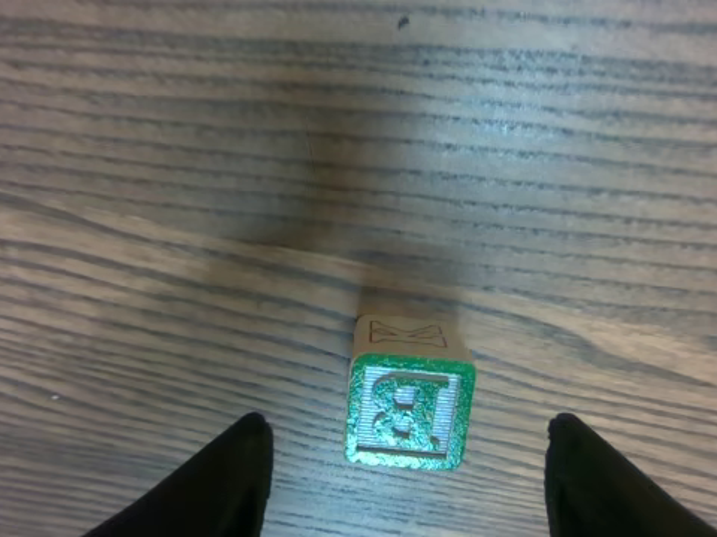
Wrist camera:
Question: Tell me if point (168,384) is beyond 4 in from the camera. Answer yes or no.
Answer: yes

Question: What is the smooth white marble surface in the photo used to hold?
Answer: It isn't marble; it's a wood-grain surface.

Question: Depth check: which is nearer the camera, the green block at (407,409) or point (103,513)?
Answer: green block at (407,409)

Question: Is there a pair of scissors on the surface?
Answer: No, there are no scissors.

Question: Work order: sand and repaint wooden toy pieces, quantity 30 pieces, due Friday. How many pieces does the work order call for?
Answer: The work order calls for 30 pieces.

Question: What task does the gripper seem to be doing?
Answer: Reaching to pick up a small block

